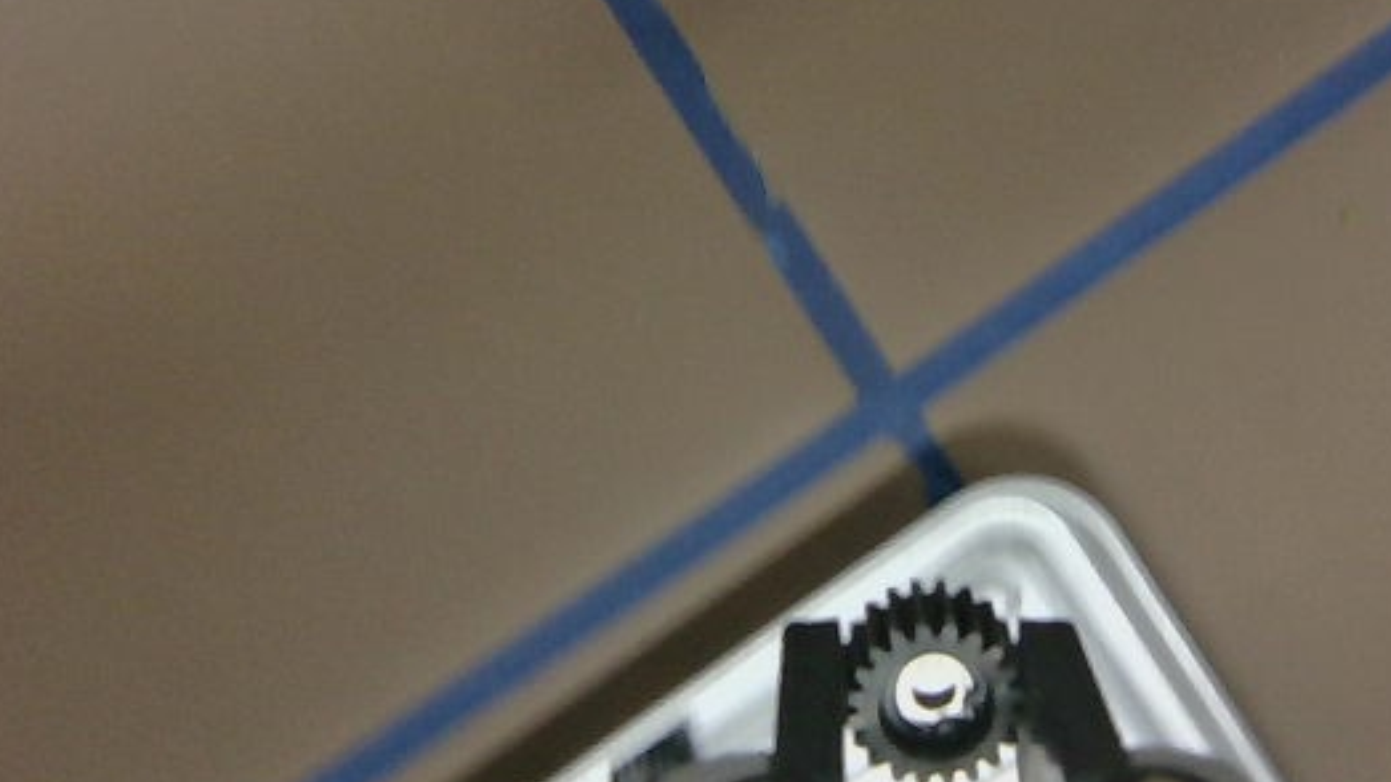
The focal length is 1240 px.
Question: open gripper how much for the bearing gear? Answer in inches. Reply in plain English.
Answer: roughly 0.7 inches

